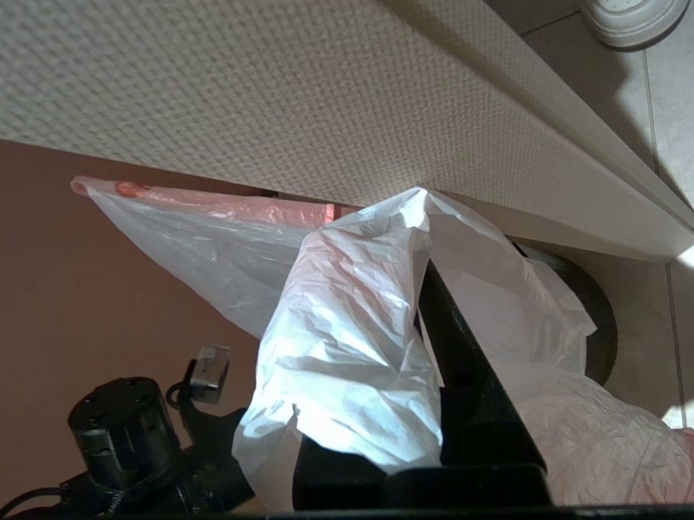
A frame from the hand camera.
<question>Which lies at a shorter distance from the camera: the spot at pixel (583, 34) or the spot at pixel (677, 180)?
1: the spot at pixel (583, 34) 2: the spot at pixel (677, 180)</question>
<answer>2</answer>
<question>Which lies at a shorter distance from the camera: the spot at pixel (129, 250) or the spot at pixel (626, 383)?
1: the spot at pixel (626, 383) 2: the spot at pixel (129, 250)</question>
<answer>1</answer>
<question>Which lies at a shorter distance from the camera: the spot at pixel (82, 275) or the spot at pixel (593, 297)?
1: the spot at pixel (593, 297) 2: the spot at pixel (82, 275)</question>
<answer>1</answer>
<question>how far away is the spot at pixel (565, 53) from the camera in this shot
1: 27 cm 2: 54 cm 3: 14 cm</question>
<answer>2</answer>
<question>Find the distance between the spot at pixel (583, 34) and the spot at pixel (129, 250).
1: 65 cm 2: 43 cm</question>
<answer>1</answer>
